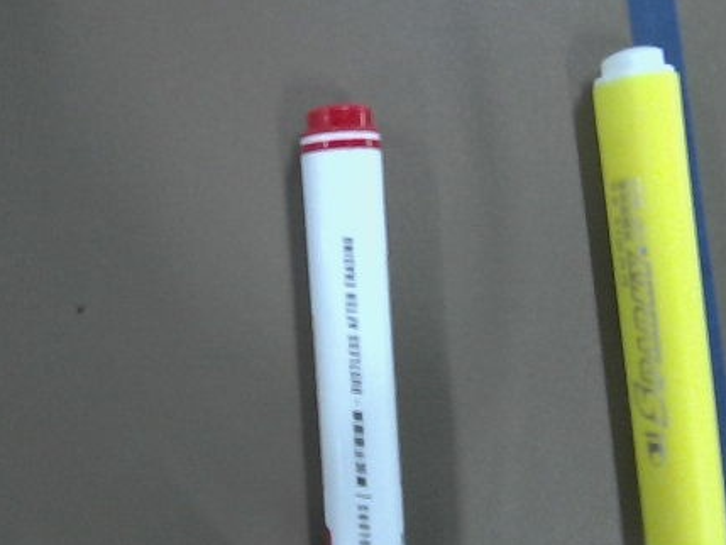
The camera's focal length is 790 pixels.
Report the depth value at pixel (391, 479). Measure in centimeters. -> 15.3 cm
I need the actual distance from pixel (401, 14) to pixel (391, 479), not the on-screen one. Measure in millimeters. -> 94 mm
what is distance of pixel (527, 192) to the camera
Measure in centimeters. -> 16.5 cm
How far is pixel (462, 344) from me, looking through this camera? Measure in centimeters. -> 16.5 cm
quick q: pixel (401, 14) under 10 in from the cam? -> Yes
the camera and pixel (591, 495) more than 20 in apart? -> No
